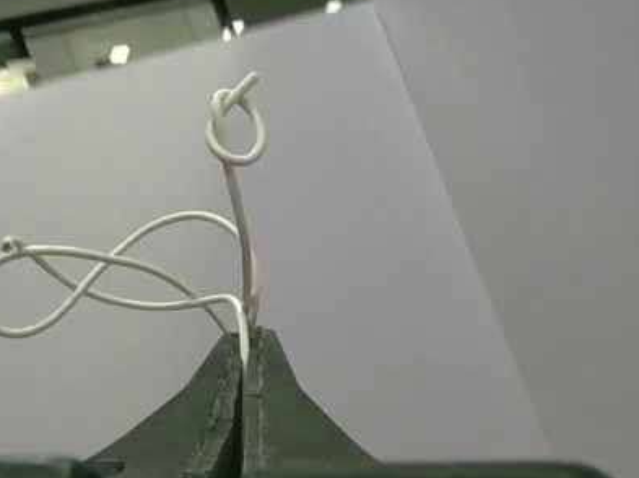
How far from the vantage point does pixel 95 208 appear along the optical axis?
0.724 m

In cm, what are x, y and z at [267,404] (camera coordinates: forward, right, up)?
(9.7, -0.8, -2.5)

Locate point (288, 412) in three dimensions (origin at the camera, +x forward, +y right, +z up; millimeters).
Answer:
(94, -5, -26)

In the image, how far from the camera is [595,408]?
0.812m

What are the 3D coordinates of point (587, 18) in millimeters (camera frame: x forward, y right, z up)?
(626, 250, 206)

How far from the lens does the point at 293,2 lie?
3.746 meters

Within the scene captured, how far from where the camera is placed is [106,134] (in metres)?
0.741

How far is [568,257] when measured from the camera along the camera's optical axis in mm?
765

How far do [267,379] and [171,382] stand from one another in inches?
25.86

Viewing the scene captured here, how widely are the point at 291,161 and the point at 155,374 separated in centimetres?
31.4

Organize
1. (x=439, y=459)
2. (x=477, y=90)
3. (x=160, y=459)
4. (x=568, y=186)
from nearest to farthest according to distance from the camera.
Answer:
(x=160, y=459), (x=568, y=186), (x=477, y=90), (x=439, y=459)

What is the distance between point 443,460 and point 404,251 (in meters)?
0.283

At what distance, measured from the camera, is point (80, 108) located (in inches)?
28.91

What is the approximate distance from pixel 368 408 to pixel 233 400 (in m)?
0.750

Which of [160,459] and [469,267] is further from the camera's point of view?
[469,267]

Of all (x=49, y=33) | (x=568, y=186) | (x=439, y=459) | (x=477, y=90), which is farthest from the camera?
(x=49, y=33)

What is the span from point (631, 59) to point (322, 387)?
48.8 cm

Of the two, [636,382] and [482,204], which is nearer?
[636,382]

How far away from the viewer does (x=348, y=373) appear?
81.7 cm

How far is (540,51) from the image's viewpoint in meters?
0.690

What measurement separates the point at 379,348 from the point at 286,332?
129 millimetres

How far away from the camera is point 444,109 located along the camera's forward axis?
33.58 inches

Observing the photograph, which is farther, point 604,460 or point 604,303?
point 604,460
